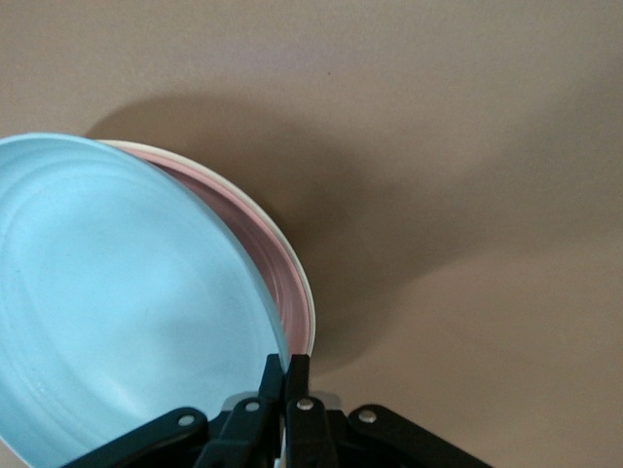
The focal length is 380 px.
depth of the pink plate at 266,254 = 18.8 cm
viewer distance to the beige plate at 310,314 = 19.4 cm
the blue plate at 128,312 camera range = 18.9 cm
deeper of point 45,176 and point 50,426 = Point 50,426
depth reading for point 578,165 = 17.4 cm
